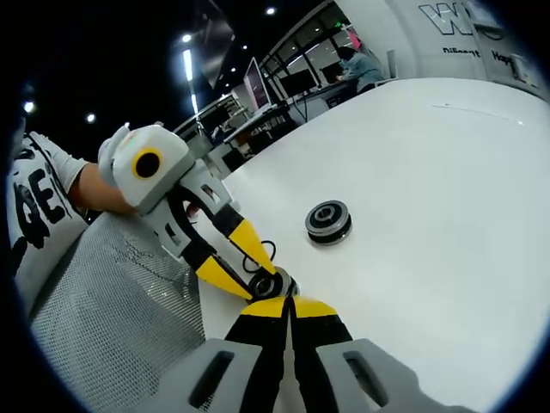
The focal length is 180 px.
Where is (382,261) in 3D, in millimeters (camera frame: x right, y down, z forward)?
(74, 38, 116)

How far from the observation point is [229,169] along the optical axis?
3642 mm

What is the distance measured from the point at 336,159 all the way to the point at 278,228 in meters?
0.15

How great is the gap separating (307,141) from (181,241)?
14.77 inches

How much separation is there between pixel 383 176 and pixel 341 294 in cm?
14.2

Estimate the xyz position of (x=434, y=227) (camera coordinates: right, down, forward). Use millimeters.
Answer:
(120, 14, 106)

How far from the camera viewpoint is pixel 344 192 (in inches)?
7.98

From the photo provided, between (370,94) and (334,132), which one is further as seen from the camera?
(370,94)

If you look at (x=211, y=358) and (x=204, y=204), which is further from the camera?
(x=204, y=204)

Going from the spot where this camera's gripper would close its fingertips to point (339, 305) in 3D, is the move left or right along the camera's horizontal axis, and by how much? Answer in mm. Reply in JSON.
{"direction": "right", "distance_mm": 35}

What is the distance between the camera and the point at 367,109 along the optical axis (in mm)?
421

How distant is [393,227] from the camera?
0.13 metres

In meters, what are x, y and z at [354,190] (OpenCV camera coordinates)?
(0.081, -0.022, 0.194)

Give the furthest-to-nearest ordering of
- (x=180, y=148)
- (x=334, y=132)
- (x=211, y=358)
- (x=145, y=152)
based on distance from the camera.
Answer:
1. (x=334, y=132)
2. (x=180, y=148)
3. (x=145, y=152)
4. (x=211, y=358)

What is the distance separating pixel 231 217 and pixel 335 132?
13.55 inches

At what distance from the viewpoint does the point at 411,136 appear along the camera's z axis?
0.704ft

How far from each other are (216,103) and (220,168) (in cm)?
198.6

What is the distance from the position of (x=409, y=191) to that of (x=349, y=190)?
0.233 feet

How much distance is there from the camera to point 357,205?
17.5 centimetres

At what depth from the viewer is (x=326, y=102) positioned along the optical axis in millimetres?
1768

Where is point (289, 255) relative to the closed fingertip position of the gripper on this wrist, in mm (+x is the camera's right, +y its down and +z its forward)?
(2, -18, 46)

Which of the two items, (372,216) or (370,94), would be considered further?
(370,94)

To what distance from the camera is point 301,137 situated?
485mm

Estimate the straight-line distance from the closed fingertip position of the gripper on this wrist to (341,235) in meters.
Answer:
0.07

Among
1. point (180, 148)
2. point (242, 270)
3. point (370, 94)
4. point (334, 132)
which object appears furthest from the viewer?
point (370, 94)

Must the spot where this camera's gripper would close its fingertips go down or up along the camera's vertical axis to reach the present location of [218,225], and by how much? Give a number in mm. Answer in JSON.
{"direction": "up", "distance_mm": 49}

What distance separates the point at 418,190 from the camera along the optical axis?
14.2cm
